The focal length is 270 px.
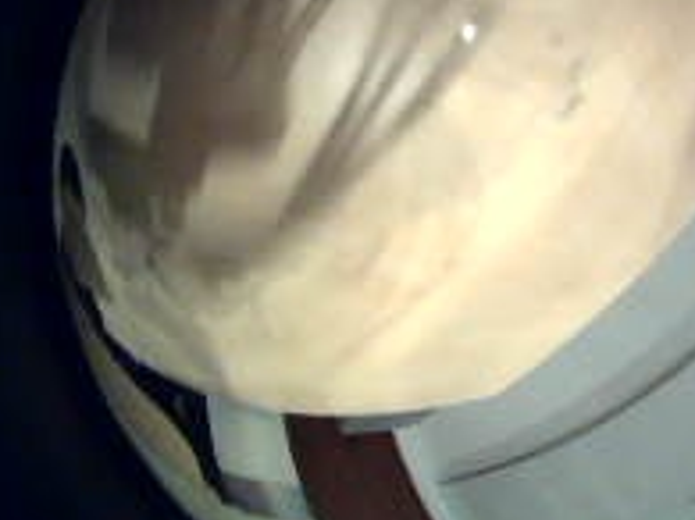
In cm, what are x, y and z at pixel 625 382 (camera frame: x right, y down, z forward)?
(63.2, 41.7, 45.9)

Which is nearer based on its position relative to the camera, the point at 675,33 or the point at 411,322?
the point at 675,33

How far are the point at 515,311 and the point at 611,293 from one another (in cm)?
14.8

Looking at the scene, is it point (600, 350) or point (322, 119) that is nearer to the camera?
point (322, 119)

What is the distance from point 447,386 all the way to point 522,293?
0.173m

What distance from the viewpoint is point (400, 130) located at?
78mm

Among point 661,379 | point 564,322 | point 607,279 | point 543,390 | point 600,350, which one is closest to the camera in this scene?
point 607,279

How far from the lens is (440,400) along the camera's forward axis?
1.100ft

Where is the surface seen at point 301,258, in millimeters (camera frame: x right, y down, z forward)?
(-19, 0, 122)

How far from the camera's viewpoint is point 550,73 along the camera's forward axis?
54 millimetres

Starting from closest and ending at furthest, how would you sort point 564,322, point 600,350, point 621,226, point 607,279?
point 621,226
point 607,279
point 564,322
point 600,350

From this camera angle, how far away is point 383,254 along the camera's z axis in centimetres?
12.0

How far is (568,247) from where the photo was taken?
0.406 ft

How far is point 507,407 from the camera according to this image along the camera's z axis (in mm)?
880

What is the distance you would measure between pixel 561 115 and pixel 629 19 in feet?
0.158

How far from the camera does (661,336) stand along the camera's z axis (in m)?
0.361

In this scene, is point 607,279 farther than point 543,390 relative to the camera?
No

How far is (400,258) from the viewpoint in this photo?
0.122 m

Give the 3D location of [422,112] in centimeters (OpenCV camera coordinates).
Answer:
(1.8, -4.3, 7.3)

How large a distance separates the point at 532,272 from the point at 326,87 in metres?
0.147

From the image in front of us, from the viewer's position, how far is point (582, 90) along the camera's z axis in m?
0.055

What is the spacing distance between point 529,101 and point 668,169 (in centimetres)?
13.3

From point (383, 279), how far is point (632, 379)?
79.9cm
